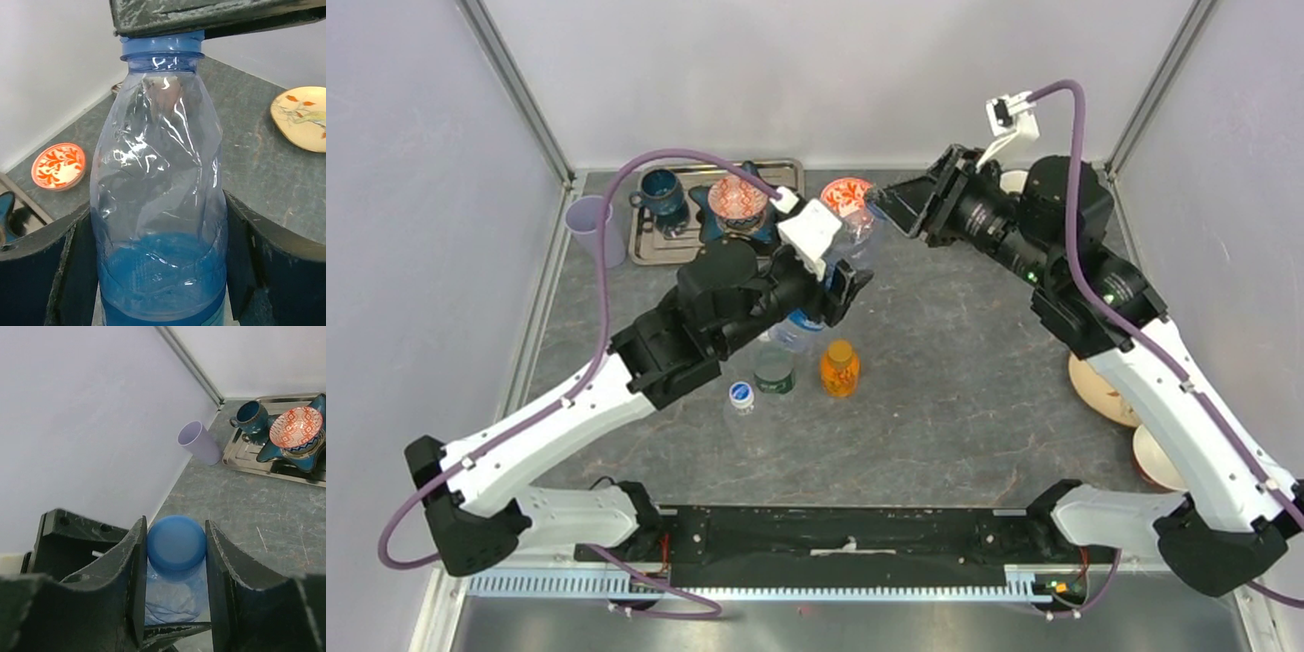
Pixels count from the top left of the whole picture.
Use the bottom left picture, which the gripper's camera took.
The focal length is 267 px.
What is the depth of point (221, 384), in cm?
91.2
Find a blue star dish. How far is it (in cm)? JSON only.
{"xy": [275, 453], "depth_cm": 65.0}
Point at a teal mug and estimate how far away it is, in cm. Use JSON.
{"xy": [249, 413], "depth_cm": 75.7}
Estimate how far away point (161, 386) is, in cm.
84.5
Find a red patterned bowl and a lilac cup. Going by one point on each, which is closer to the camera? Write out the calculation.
Red patterned bowl: pixel (296, 427), depth ≈ 64.6 cm
Lilac cup: pixel (199, 443), depth ≈ 73.5 cm
Compare the depths: 64.6 < 73.5
Closer: red patterned bowl
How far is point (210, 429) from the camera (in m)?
0.917
